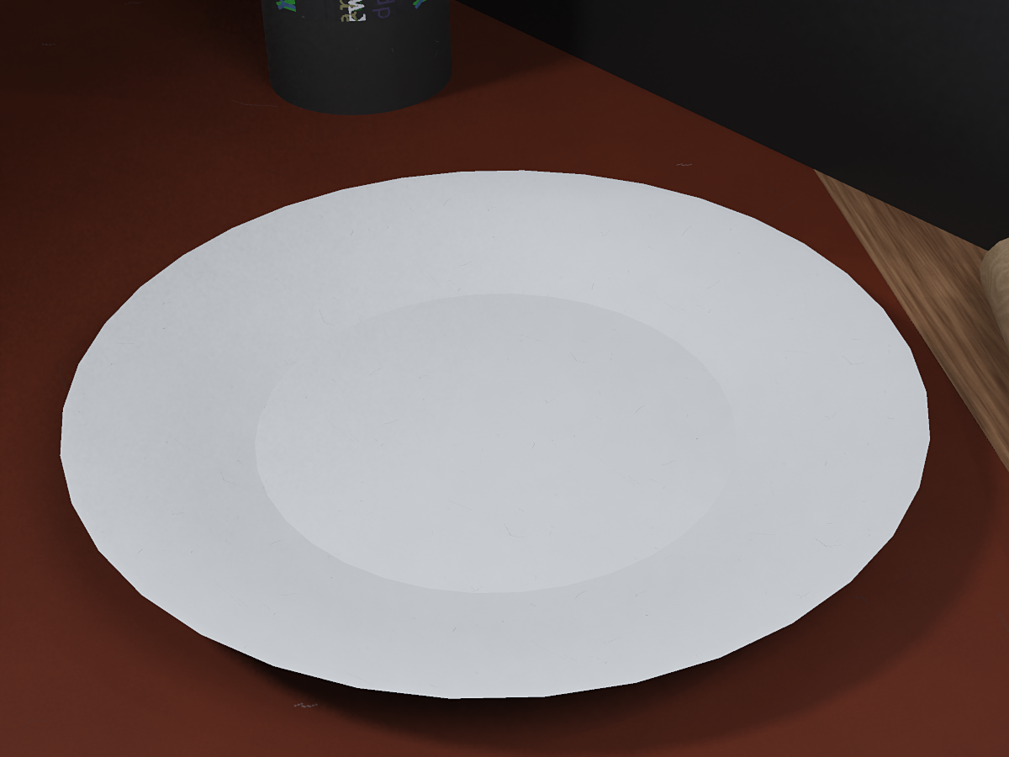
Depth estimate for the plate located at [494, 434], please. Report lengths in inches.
18.3
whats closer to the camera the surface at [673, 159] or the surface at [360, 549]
surface at [360, 549]
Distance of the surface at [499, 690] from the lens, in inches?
14.3
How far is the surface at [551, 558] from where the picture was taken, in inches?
16.6
